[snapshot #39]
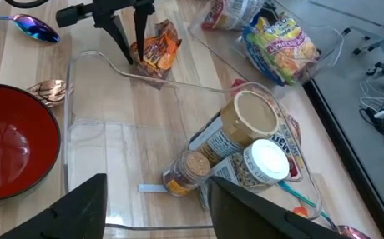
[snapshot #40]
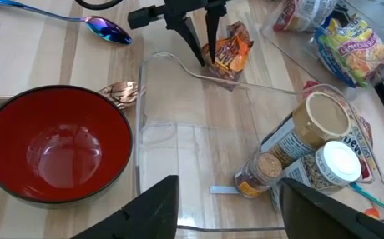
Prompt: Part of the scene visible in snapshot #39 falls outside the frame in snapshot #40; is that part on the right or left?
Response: right

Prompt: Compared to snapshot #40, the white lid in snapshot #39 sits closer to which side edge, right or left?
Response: left

